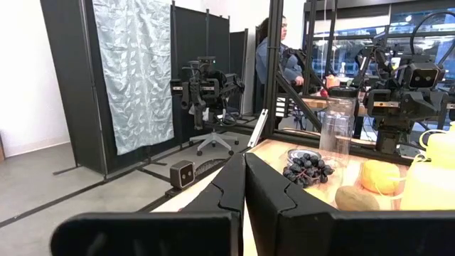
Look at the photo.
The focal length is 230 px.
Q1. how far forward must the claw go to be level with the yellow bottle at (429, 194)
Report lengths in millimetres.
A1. 129

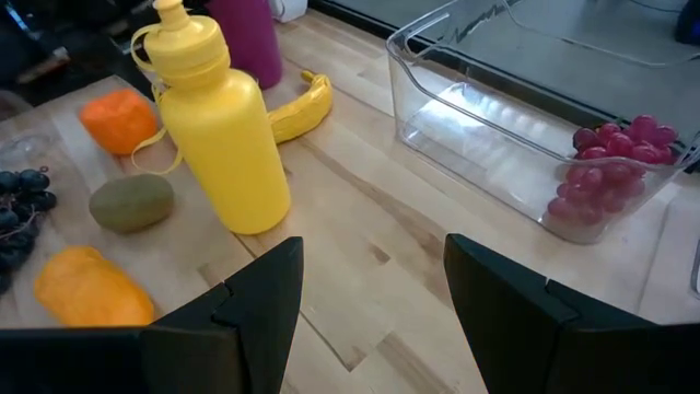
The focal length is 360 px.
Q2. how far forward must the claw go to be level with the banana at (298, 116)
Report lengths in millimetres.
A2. 310

